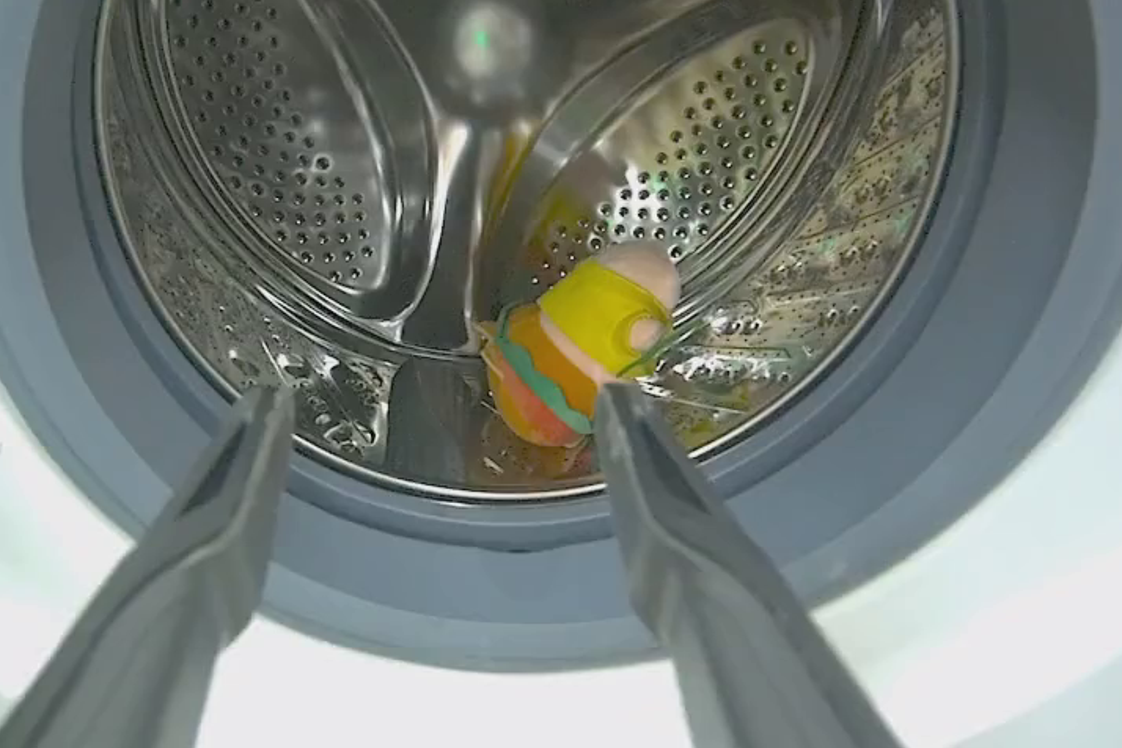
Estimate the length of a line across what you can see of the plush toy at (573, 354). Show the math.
True size ≈ 15.2 cm
Edges: (495, 405), (678, 289)
Apparent size = √((678 - 495)² + (405 - 289)²) = 217 px
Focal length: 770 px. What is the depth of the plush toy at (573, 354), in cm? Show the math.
Depth = focal length · true size / apparent size = 770 · 15.2 / 217 = 53.9 cm
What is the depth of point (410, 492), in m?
0.371
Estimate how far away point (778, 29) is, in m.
0.541
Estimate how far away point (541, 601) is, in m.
0.305
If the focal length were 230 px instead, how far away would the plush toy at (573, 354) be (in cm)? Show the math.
Depth = focal length · true size / apparent size = 230 · 15.2 / 217 = 16.1 cm
